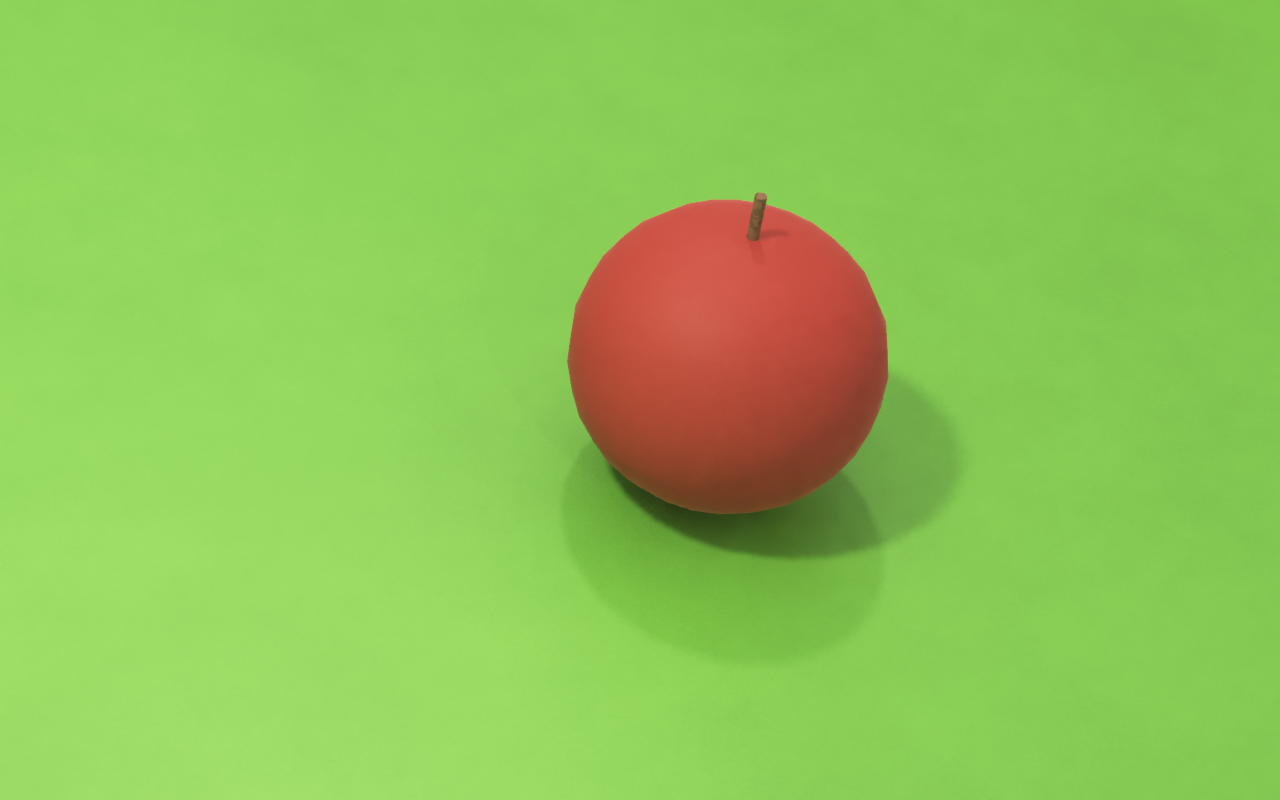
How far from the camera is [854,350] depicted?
1.804 feet

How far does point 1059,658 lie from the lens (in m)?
0.560

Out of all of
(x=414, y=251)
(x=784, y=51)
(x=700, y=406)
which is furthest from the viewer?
(x=784, y=51)

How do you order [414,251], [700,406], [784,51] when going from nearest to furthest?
[700,406] → [414,251] → [784,51]

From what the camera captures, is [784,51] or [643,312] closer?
[643,312]

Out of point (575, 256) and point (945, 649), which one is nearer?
point (945, 649)

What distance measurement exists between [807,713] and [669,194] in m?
0.174

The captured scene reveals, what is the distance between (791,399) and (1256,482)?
13.0 cm

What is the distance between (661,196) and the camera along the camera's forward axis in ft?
2.191

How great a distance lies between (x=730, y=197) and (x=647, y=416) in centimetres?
13.8

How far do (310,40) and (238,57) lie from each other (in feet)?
0.068

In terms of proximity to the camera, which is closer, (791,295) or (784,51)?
(791,295)

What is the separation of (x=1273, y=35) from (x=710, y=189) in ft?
0.639

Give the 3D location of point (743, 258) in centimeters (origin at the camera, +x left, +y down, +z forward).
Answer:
(-2.1, -2.8, 54.8)

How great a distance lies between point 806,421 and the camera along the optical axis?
21.48 inches

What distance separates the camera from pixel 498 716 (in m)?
0.525

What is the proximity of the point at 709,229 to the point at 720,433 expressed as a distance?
1.67 inches

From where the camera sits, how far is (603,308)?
553mm

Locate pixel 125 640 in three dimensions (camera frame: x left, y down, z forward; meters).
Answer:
(0.098, 0.046, 0.527)

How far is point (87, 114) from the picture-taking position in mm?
660

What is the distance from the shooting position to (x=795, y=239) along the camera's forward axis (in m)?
0.556

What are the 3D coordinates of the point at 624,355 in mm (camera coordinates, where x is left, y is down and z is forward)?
(3, -9, 547)

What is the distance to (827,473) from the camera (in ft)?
1.841
